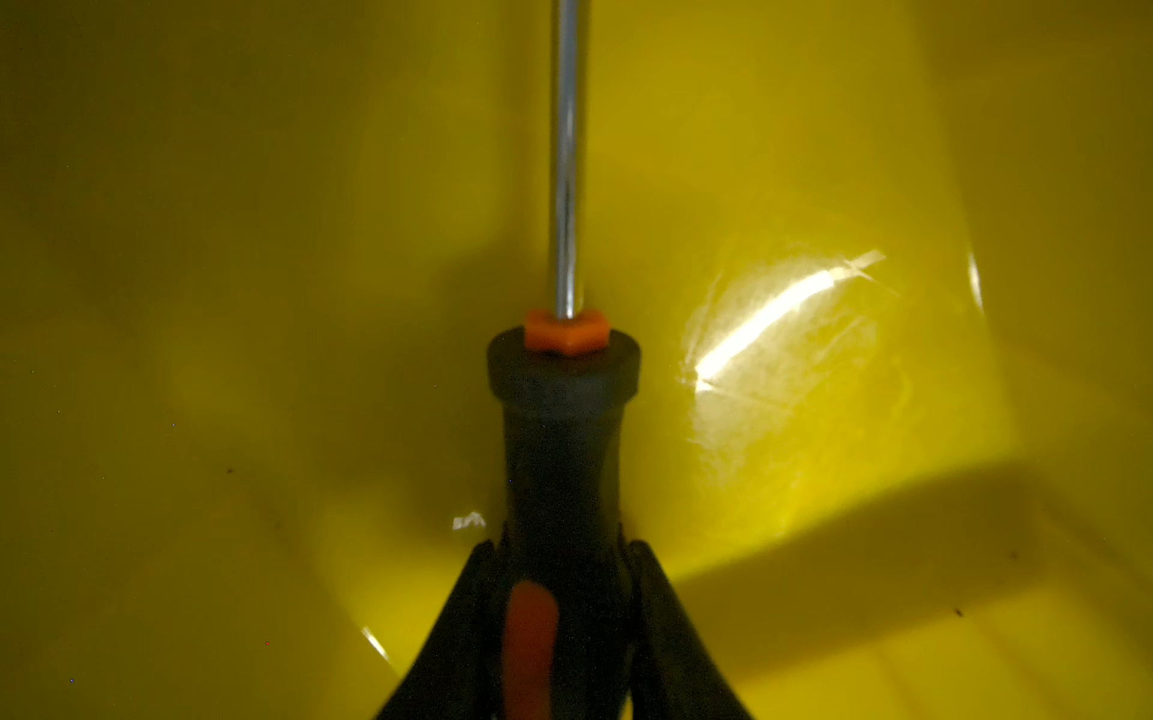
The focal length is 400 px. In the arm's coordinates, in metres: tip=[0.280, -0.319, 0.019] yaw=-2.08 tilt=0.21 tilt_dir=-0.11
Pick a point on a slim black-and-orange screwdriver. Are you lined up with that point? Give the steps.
Slim black-and-orange screwdriver: at (562, 631)
Spot straight below the gripper: (566, 578)
Error right in the image ≈ 0.001 m
Error up in the image ≈ 0.011 m (as if seen from straight overhead; perspective puts the point's pixel below the landing spot)
Image right, in the arm's axes = (cos(yaw), sin(yaw)) = (cos(-2.08), sin(-2.08)) = (-0.487, -0.873)
Image up, in the arm's axes = (-sin(yaw), cos(yaw)) = (0.873, -0.487)
Move = error right × image right + error up × image up = 0.001 × (-0.487, -0.873) + 0.011 × (0.873, -0.487) = (0.009, -0.006) m
New position = tip + move = (0.280, -0.319) + (0.009, -0.006) = (0.289, -0.325) m
Length of the move = √(0.009² + (-0.006)²) = 0.011 m
Lined up (within 0.02 m)? 0.011 < 0.02, so yes
